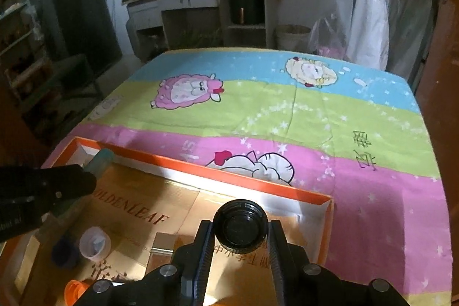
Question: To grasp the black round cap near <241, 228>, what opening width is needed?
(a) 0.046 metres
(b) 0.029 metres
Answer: b

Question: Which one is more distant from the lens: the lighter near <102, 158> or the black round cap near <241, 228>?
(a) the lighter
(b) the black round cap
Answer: a

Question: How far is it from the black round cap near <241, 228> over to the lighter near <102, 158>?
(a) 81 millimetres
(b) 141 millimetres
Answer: b

